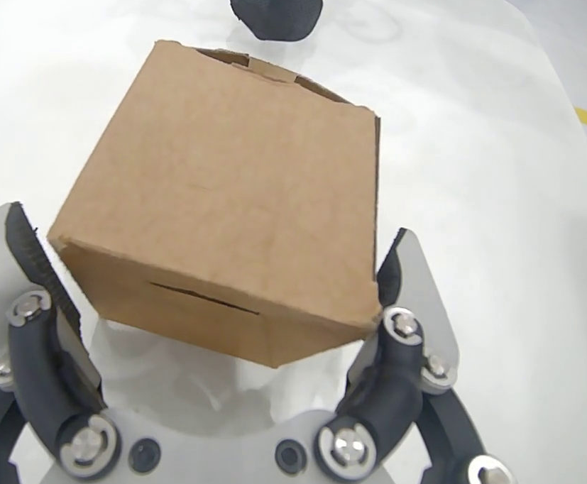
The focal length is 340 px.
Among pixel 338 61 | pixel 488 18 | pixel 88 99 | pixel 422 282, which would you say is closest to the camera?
pixel 422 282

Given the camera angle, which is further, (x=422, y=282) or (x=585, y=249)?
(x=585, y=249)

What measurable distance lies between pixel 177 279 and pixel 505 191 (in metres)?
0.262

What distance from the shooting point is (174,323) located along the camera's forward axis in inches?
4.49

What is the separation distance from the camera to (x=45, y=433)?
5.7 centimetres

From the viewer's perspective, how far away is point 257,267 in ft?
0.264

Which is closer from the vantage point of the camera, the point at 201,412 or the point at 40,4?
the point at 201,412

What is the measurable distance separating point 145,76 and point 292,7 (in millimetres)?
160

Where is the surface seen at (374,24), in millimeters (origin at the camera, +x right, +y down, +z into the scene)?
(75, -199, 312)

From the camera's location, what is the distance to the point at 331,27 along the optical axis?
0.288 metres

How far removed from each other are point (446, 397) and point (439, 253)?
0.140 meters

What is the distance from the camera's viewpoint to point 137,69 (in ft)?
0.650

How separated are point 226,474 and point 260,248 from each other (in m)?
0.045

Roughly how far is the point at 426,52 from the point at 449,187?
0.154m

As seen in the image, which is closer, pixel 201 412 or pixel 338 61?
pixel 201 412

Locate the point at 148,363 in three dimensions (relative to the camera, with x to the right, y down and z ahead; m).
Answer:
(-0.059, 0.050, 0.134)

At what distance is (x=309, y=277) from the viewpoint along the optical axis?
84mm

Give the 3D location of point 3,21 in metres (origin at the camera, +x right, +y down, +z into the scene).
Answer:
(-0.190, -0.148, 0.178)

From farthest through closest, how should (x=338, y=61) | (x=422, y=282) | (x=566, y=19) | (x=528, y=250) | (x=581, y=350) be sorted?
(x=566, y=19)
(x=338, y=61)
(x=528, y=250)
(x=581, y=350)
(x=422, y=282)

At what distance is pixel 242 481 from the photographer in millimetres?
57

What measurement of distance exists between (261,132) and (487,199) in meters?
0.208

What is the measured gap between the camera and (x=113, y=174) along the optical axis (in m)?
0.078

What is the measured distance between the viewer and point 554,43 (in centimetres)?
182.9
